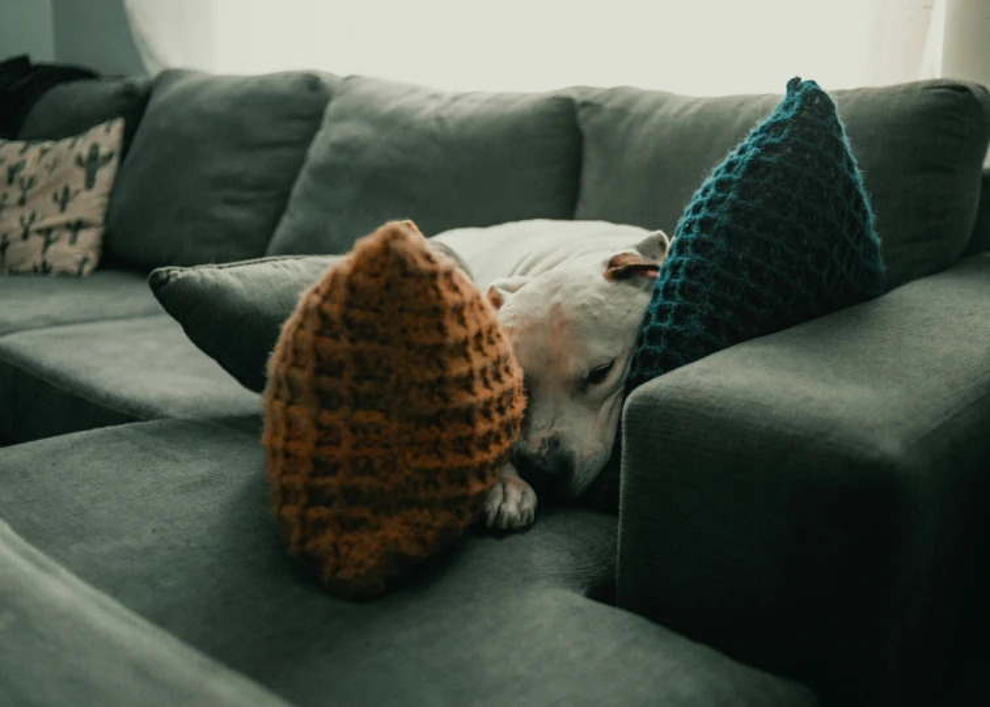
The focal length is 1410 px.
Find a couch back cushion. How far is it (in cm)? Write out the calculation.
Location: (431, 163)
Edges: (295, 186), (578, 139)
Size in pixels = sqrt((578 - 295)^2 + (186 - 139)^2) = 287 px
Real size: about 60.9 cm
Distance = focal length * real size / size in pixels = 1410 * 60.9 / 287 = 299.2 cm
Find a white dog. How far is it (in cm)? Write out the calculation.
Location: (562, 343)
Edges: (528, 524), (570, 223)
Size in pixels = sqrt((570 - 528)^2 + (524 - 223)^2) = 304 px
Real size: about 43.9 cm
Distance = focal length * real size / size in pixels = 1410 * 43.9 / 304 = 203.6 cm
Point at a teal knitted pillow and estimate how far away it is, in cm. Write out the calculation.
Location: (764, 241)
Edges: (633, 388), (845, 131)
Size in pixels = sqrt((845 - 633)^2 + (388 - 131)^2) = 333 px
Real size: about 43.6 cm
Distance = focal length * real size / size in pixels = 1410 * 43.6 / 333 = 184.6 cm
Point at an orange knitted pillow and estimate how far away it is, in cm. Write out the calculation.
Location: (385, 413)
Edges: (351, 596), (417, 229)
Size in pixels = sqrt((417 - 351)^2 + (596 - 229)^2) = 373 px
Real size: about 44.3 cm
Distance = focal length * real size / size in pixels = 1410 * 44.3 / 373 = 167.5 cm
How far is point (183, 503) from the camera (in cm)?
192.9
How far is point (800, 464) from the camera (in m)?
1.550
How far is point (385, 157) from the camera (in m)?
3.058
